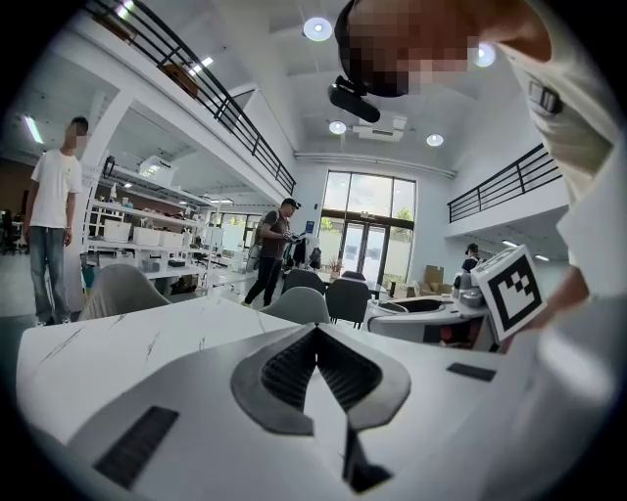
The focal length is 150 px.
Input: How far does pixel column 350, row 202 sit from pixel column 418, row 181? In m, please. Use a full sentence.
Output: Taking depth into account, pixel column 418, row 181 and pixel column 350, row 202 are 2.76 m apart.
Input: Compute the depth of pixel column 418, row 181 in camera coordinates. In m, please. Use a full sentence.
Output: The depth of pixel column 418, row 181 is 4.52 m.
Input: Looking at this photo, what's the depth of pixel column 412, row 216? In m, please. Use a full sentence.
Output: The camera sees pixel column 412, row 216 at a depth of 4.74 m.
